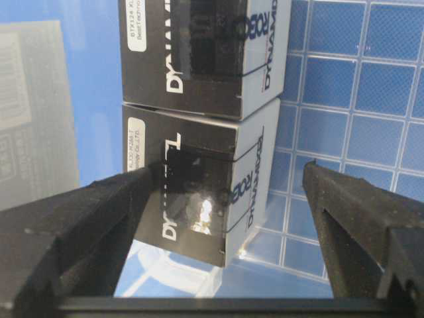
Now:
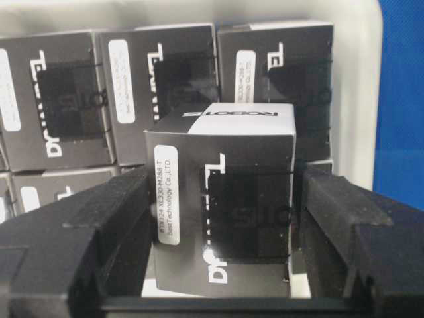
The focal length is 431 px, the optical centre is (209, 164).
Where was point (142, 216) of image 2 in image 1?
on the gripper
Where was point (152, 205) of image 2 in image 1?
moved
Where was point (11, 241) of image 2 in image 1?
on the gripper
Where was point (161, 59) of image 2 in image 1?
out of view
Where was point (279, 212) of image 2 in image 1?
moved
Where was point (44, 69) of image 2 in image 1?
out of view
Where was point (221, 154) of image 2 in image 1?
moved
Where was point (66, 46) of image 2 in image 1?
out of view
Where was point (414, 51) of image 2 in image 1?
out of view
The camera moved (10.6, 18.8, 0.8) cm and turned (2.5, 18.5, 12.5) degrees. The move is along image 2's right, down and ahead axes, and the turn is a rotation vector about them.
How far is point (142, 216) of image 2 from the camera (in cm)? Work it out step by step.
Match in image 1: it moves with the camera, so can't triangulate
Depth by eye ≈ 13.4 cm
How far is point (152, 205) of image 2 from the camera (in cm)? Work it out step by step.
Match in image 1: it moved, so can't triangulate
Depth by eye ≈ 14.0 cm
